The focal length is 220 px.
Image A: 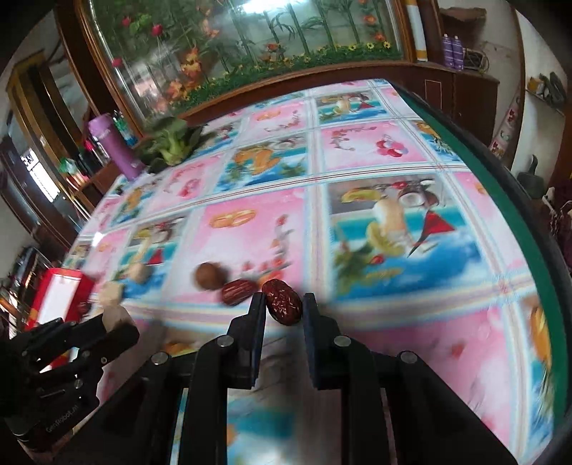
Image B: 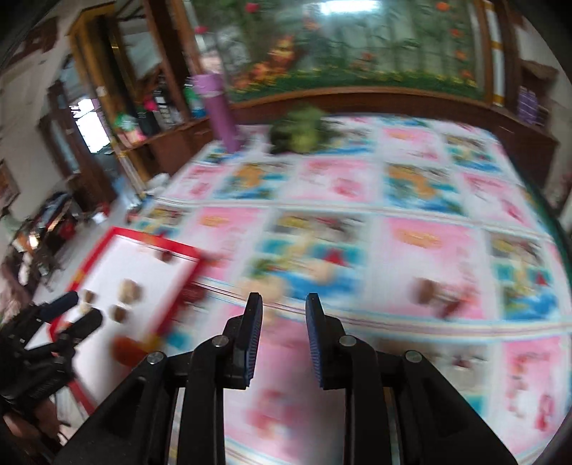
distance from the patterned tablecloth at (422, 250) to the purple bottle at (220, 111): 49.8cm
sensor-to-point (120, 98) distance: 126.8cm
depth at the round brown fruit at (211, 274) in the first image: 16.3cm
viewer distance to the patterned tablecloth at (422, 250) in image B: 20.8cm
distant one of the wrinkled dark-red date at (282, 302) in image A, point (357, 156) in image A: point (357, 156) in image A
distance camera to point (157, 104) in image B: 132.0cm
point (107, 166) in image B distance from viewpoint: 289.0cm
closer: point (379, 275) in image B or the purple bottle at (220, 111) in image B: point (379, 275) in image B
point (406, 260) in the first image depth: 14.0cm
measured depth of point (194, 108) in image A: 105.7cm
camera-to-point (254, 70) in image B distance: 101.6cm
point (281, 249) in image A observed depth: 18.2cm
